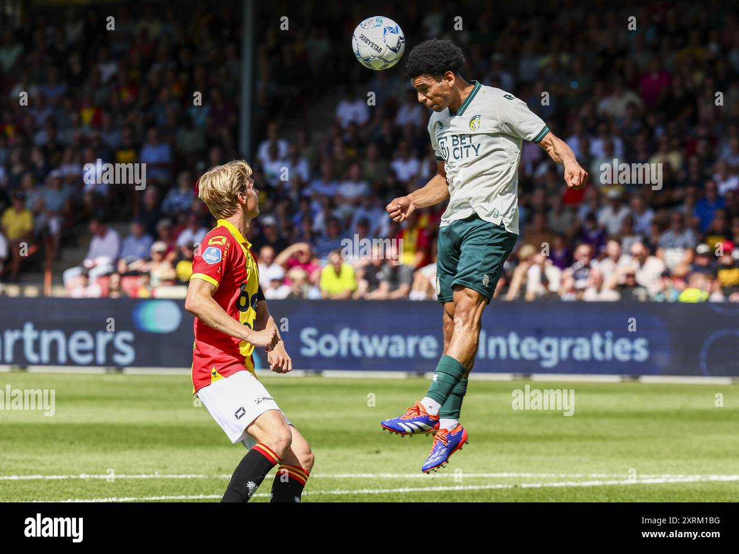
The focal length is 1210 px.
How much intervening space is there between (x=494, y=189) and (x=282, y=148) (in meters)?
16.6

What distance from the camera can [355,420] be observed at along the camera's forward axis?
48.1 ft

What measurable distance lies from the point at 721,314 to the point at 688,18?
27.4 feet

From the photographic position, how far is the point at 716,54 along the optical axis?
2295 centimetres

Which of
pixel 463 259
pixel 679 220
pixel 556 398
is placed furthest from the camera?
pixel 679 220

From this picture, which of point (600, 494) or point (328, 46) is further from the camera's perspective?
point (328, 46)

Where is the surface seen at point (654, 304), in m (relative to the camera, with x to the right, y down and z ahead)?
(4.35, 0.42, 18.46)

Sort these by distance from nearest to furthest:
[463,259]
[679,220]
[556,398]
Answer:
[463,259], [556,398], [679,220]

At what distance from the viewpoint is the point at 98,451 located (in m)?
12.0

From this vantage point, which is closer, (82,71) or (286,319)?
(286,319)

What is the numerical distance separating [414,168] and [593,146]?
3338mm

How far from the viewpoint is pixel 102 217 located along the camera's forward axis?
2540 centimetres

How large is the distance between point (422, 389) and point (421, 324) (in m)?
1.86

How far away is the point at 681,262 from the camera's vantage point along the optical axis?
19.2 m

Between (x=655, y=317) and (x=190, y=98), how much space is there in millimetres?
12625

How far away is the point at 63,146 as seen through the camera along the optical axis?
1049 inches

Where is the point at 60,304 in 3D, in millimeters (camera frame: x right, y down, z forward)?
(-5016, 447, 19683)

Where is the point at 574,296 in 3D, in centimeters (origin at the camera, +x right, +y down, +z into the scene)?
(328, 31, 1941)

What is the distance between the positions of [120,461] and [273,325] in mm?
4779

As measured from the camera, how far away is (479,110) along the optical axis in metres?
7.98

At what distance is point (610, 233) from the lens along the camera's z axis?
20.6 metres

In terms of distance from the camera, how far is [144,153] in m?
25.6

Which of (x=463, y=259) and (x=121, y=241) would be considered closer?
(x=463, y=259)
